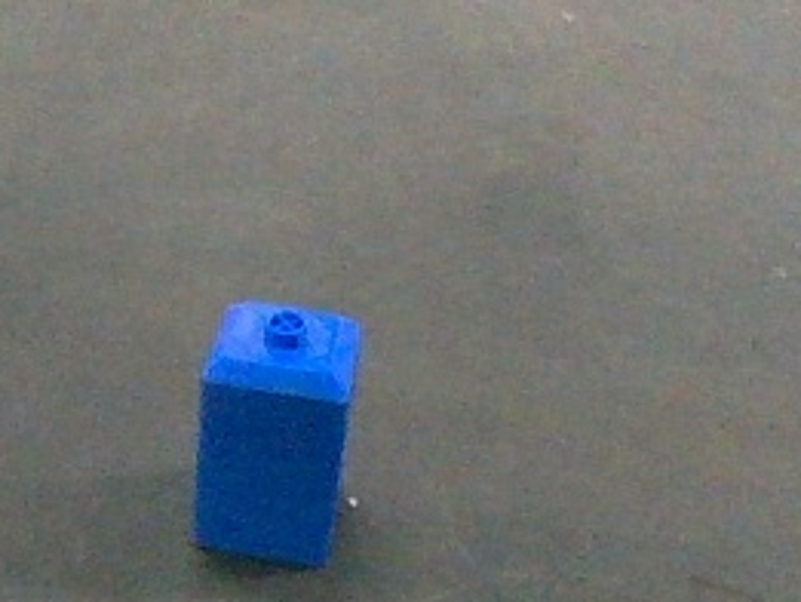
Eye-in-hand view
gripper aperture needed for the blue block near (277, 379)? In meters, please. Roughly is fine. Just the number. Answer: 0.05
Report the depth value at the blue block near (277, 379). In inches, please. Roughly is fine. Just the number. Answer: 15
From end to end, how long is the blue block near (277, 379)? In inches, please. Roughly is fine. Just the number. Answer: 3
